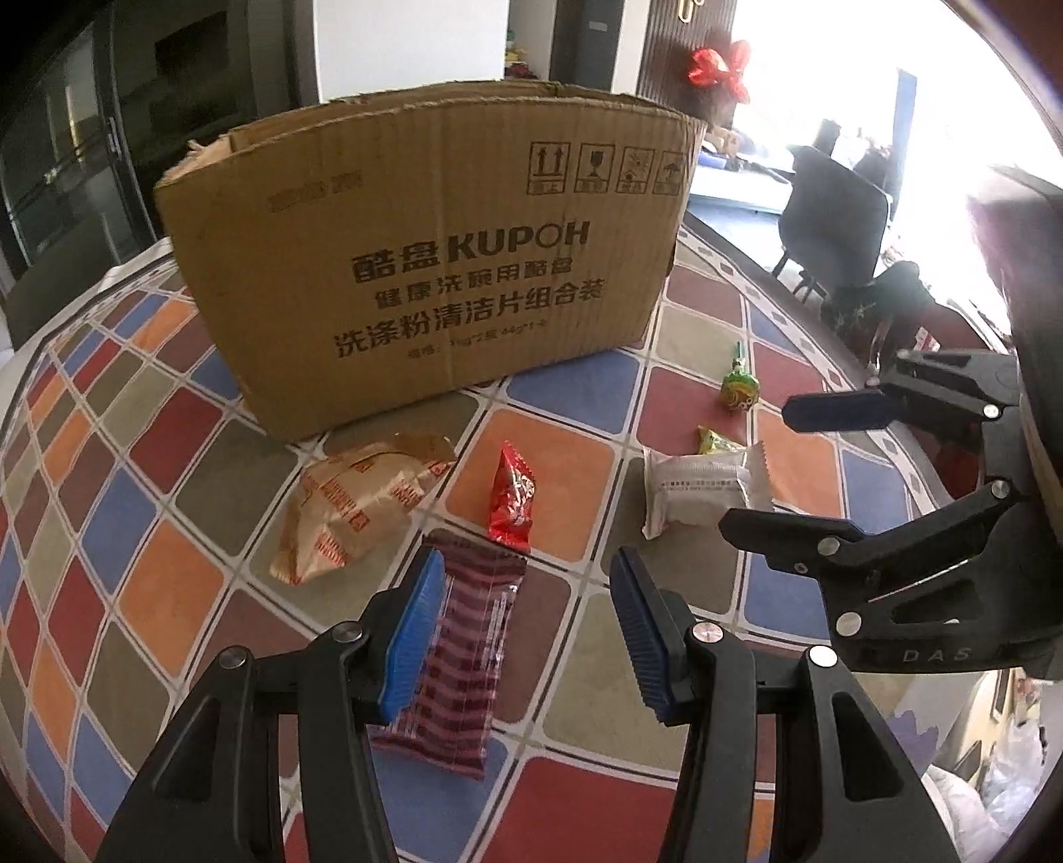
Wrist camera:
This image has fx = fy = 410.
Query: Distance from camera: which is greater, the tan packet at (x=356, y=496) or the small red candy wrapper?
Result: small red candy wrapper
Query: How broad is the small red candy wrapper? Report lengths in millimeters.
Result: 17
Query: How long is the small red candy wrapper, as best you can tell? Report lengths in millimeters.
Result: 42
